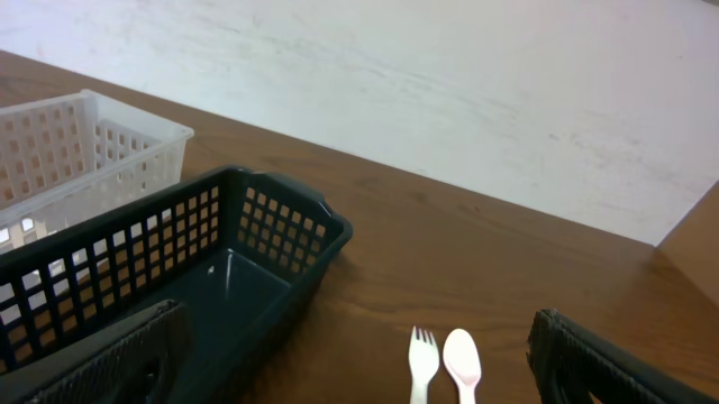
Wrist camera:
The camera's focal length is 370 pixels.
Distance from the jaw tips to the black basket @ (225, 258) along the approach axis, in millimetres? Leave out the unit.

212

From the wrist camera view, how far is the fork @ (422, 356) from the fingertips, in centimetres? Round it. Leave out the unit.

24

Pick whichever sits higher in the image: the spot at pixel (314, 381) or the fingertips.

the fingertips

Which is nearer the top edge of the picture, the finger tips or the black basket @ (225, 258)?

the black basket @ (225, 258)

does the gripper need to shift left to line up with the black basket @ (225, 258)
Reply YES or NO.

YES

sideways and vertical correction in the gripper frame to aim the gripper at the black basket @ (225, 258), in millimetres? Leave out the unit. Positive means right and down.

-123, 118

